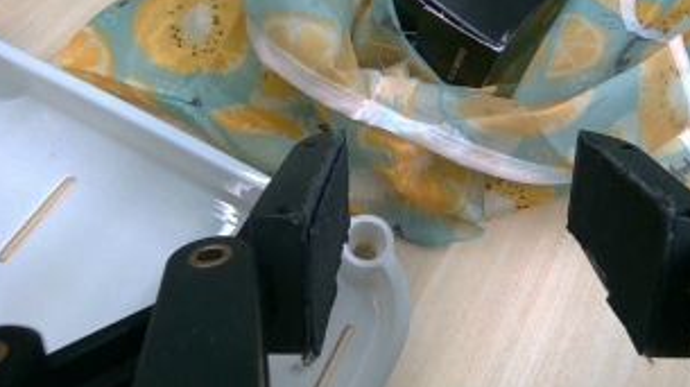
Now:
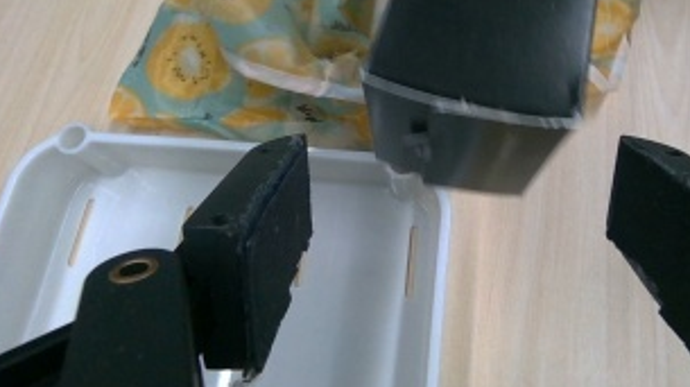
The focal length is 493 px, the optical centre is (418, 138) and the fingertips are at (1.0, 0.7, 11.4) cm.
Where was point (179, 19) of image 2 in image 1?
out of view
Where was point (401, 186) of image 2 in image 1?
[359, 271]
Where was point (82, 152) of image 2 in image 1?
out of view
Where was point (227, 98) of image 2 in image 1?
[230, 86]
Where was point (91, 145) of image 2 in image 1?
out of view
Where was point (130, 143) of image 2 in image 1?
[34, 70]
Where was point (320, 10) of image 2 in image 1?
[376, 1]
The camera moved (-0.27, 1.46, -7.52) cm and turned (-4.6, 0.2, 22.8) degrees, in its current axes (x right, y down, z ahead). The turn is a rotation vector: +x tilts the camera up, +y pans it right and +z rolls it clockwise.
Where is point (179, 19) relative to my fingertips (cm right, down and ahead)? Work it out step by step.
Match in image 1: out of view, so can't triangulate
Estimated depth ≈ 27.4 cm
Right of the camera = (x − centre x) × depth ÷ focal length = (179 − 418) × 27.4 ÷ 493 = -13.3 cm
Down from the camera = (y − centre y) × depth ÷ focal length = (19 − 138) × 27.4 ÷ 493 = -6.6 cm
Offset = (right, down, depth) − fingertips = (-13.3, -6.6, 27.4) − (1.0, 0.7, 11.4) = (-14.3, -7.3, 16.0) cm
Would the fingertips close on that exact spot? no
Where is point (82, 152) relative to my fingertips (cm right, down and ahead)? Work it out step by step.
Match in image 1: out of view, so can't triangulate
Estimated depth ≈ 23.9 cm
Right of the camera ≈ -16.5 cm
Down from the camera ≈ 0.7 cm
Offset = (right, down, depth) − fingertips = (-16.5, 0.7, 23.9) − (1.0, 0.7, 11.4) = (-17.5, 0.0, 12.5) cm
Would the fingertips close on that exact spot? no
